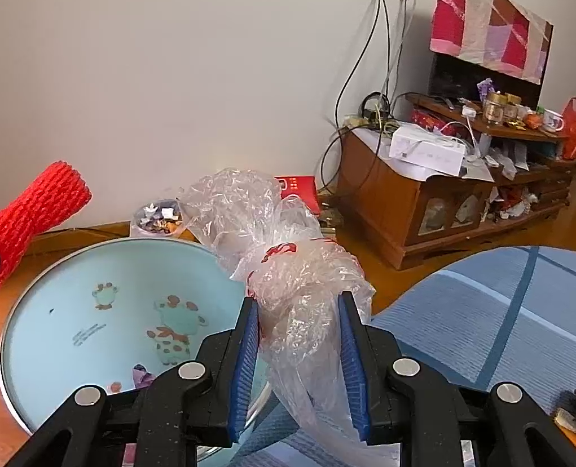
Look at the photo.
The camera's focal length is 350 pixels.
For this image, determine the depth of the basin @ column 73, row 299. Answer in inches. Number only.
11.2
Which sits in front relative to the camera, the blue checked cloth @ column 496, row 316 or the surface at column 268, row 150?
blue checked cloth @ column 496, row 316
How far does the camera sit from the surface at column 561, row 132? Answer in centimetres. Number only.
130.4
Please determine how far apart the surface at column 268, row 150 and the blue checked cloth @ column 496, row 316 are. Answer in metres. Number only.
1.187
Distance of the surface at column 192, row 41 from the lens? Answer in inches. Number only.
39.7
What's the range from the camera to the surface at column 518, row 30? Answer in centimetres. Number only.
119.2
